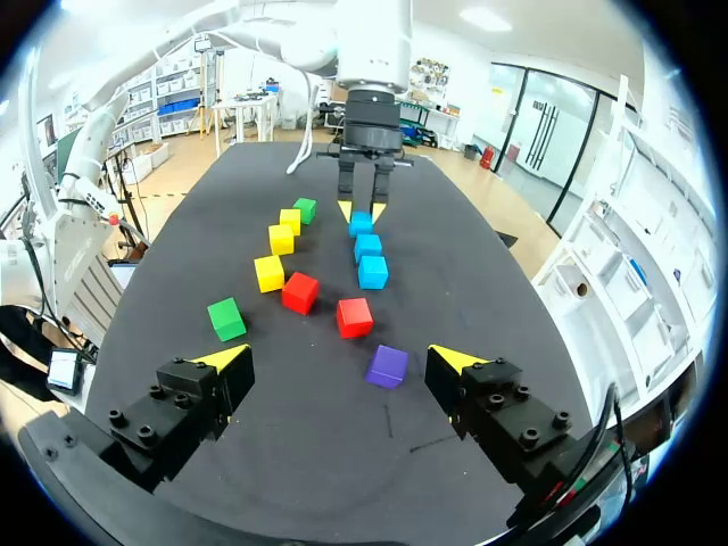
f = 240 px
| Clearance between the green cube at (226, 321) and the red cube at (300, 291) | 5.1 cm |
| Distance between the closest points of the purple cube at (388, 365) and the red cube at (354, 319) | 2.7 cm |
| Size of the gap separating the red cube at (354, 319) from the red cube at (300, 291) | 2.8 cm |
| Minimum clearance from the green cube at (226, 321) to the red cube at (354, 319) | 9.6 cm |
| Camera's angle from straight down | 45 deg |
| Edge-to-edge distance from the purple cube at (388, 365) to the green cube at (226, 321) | 12.6 cm |
